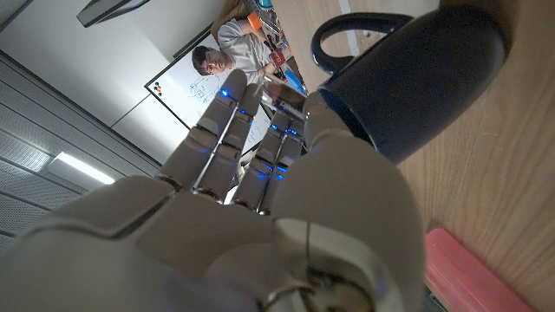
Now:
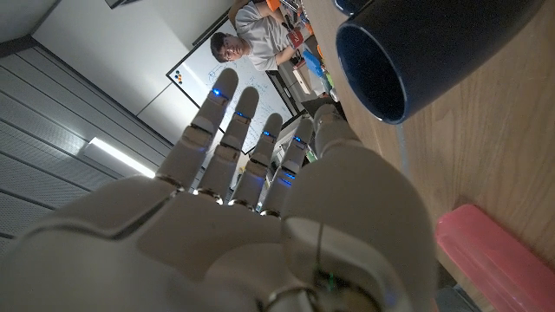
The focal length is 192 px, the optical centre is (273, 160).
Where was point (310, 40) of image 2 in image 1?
[291, 61]
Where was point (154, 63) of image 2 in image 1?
[132, 75]
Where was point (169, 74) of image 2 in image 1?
[148, 86]
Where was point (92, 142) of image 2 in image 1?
[58, 157]
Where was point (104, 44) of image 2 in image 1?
[76, 53]
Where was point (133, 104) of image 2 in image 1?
[108, 115]
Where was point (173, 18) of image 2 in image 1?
[153, 30]
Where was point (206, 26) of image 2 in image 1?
[188, 39]
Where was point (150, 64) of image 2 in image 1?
[127, 75]
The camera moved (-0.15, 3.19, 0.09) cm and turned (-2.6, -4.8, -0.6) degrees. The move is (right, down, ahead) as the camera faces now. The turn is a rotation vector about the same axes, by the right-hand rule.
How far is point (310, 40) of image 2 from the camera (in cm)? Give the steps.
Same point in image 1: (291, 61)
Lens distortion: small, but non-square pixels can throw off triangulation
Depth by eye ≈ 85.2 cm
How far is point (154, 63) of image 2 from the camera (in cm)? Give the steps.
Same point in image 1: (132, 75)
Lens distortion: small, but non-square pixels can throw off triangulation
Depth by eye ≈ 193.9 cm
